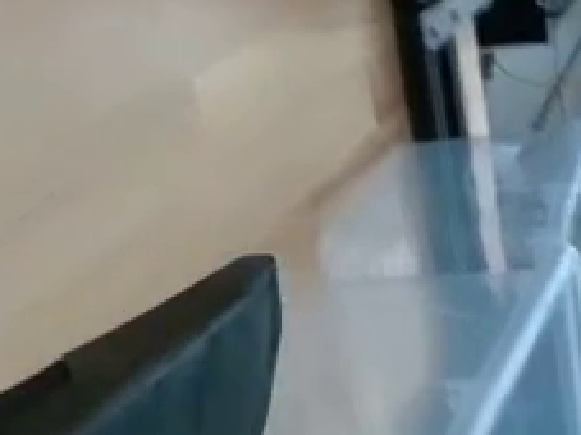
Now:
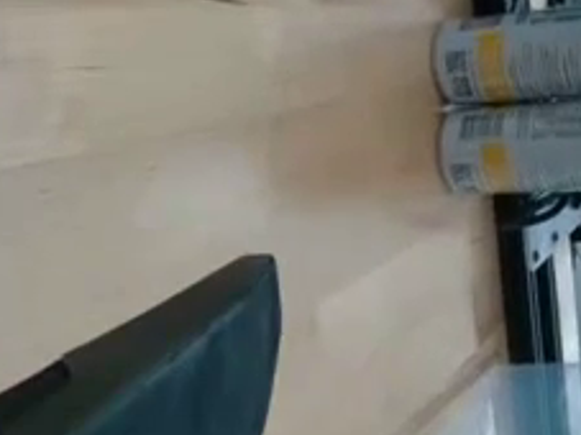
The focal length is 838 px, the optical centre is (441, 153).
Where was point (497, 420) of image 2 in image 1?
[402, 194]
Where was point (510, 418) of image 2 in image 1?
[415, 191]
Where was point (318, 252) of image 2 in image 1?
[184, 22]
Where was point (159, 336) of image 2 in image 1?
on the gripper
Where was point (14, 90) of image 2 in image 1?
out of view
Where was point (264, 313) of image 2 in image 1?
on the gripper
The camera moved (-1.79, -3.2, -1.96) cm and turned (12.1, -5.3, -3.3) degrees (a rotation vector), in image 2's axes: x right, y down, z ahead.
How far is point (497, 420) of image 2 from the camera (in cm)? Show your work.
Match in image 1: (402, 194)
Lens distortion: small
Without the rotation = (402, 194) rotated by (-12.1, 5.3, 3.3) degrees = (472, 376)
Disparity in y = 376 - 420 = -44 px
Pixels from centre = 376 - 153 = 223 px
Depth = (focal length * move down - pixels from centre * move ahead) / disparity = (838 * (-3.2) - 223 * (-1.96)) / (-44) = (-2681.6 - (-437.08)) / (-44) = -2244.52 / (-44) = 51.0 cm
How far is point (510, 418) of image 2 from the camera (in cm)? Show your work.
Match in image 1: (415, 191)
Lens distortion: small
Without the rotation = (415, 191) rotated by (-12.1, 5.3, 3.3) degrees = (486, 374)
Disparity in y = 374 - 418 = -44 px
Pixels from centre = 374 - 153 = 221 px
Depth = (focal length * move down - pixels from centre * move ahead) / disparity = (838 * (-3.2) - 221 * (-1.96)) / (-44) = (-2681.6 - (-433.16)) / (-44) = -2248.44 / (-44) = 51.1 cm
